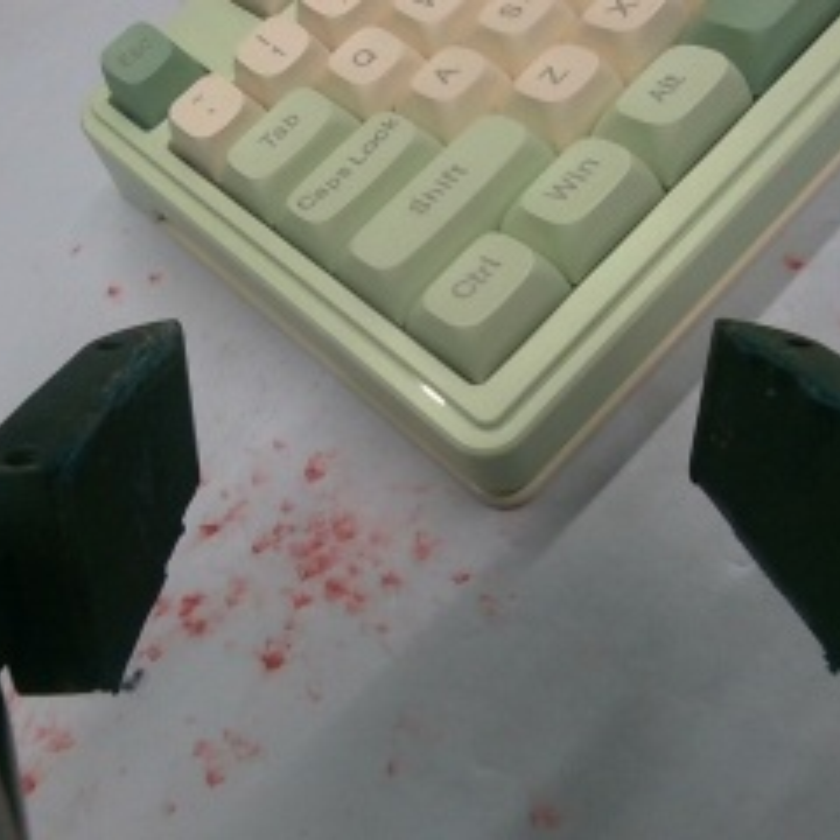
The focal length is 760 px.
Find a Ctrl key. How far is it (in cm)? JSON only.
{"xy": [502, 288], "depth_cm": 11.9}
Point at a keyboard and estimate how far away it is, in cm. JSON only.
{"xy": [484, 183], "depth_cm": 12.8}
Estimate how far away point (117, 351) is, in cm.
9.5
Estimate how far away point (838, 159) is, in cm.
13.9
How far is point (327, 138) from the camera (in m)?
0.147
